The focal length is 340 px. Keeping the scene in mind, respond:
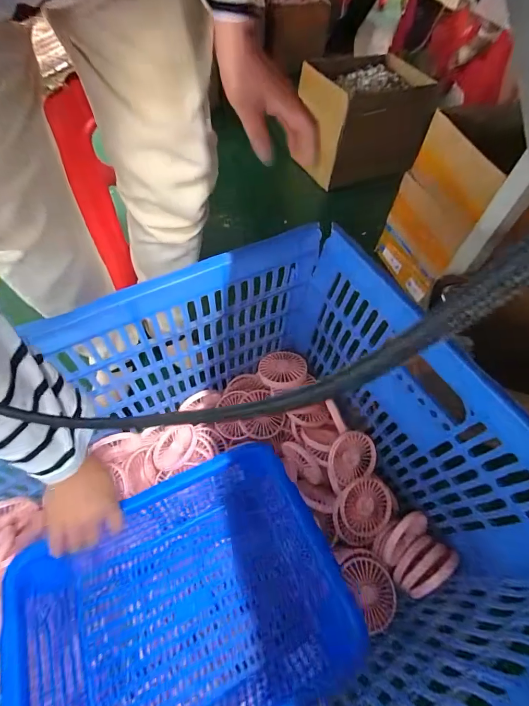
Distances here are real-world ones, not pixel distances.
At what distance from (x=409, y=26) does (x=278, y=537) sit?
7.167 feet

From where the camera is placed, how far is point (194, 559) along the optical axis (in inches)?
20.59

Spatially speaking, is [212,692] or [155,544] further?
[155,544]

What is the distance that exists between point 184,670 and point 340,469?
1.113 feet

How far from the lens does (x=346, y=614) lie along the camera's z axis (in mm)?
409

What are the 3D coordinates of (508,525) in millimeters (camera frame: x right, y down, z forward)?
(275, 194, 380)

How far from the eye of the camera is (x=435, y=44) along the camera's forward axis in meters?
1.510

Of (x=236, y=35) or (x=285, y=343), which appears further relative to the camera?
(x=285, y=343)

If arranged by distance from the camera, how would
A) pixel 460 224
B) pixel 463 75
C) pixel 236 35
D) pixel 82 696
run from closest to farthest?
pixel 236 35 → pixel 82 696 → pixel 460 224 → pixel 463 75

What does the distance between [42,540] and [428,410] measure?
53.7 cm

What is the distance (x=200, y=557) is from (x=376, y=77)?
1361 mm

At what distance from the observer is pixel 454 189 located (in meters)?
0.704

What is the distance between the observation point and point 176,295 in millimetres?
401

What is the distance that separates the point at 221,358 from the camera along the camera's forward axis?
0.573m

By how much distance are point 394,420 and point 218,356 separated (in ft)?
0.948

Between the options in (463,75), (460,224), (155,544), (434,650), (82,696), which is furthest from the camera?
(463,75)

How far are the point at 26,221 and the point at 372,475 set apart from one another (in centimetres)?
59.8

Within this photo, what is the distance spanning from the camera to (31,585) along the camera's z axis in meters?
0.421

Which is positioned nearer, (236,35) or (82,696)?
(236,35)

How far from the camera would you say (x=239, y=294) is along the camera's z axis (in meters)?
0.454

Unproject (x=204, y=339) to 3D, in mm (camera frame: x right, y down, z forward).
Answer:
(-89, -20, 498)

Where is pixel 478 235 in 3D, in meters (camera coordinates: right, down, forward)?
(0.380, -0.208, 0.598)

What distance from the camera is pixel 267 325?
0.560 metres
